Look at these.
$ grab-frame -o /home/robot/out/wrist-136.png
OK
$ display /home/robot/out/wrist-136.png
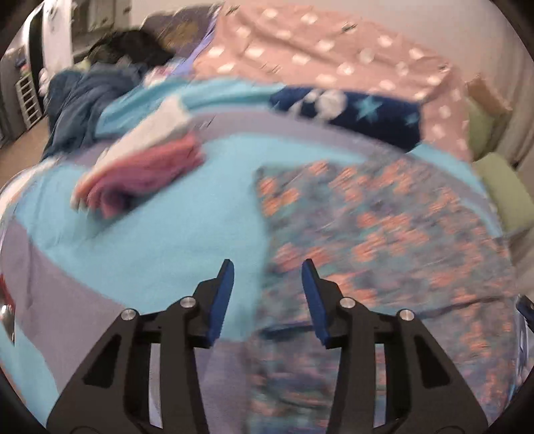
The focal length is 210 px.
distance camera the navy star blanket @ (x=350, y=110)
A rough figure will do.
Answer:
0.35 m.
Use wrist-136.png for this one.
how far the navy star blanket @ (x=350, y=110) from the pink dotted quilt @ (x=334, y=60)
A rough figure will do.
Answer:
0.57 m.
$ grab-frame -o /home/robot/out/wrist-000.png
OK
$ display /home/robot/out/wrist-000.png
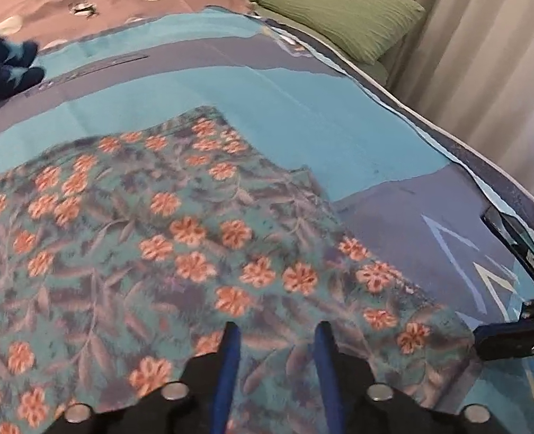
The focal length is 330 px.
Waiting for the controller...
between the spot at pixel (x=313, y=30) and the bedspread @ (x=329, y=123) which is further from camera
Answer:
The spot at pixel (x=313, y=30).
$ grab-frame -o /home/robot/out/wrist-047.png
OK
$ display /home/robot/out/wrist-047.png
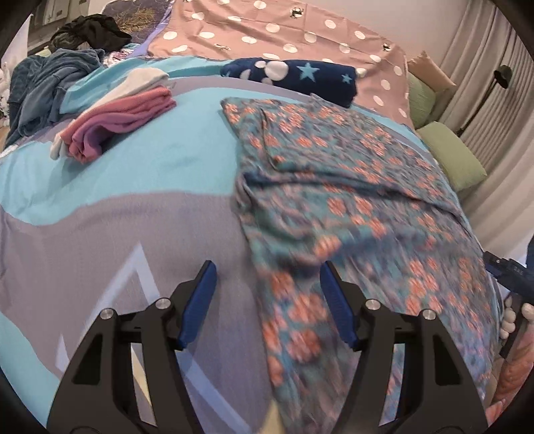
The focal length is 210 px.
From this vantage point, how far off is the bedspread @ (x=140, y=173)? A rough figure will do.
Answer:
0.16 m.
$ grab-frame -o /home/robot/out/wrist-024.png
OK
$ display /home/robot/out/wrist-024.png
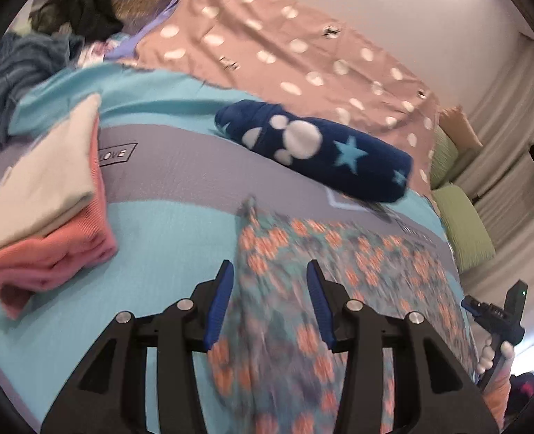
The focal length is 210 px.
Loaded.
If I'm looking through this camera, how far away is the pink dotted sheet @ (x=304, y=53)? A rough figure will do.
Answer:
0.64 m.
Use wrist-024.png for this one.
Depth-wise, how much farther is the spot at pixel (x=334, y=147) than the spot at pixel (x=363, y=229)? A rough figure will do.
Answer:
0.05 m.
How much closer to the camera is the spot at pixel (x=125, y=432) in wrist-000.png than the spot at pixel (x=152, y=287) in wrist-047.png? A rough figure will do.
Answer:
0.04 m.
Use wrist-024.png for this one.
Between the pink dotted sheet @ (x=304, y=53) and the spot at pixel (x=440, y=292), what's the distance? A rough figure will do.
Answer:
0.87 m.
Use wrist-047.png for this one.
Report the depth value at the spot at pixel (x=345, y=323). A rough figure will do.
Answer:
0.07 m.
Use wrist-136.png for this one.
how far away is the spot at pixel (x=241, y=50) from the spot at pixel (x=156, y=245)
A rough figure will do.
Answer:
0.88 m.
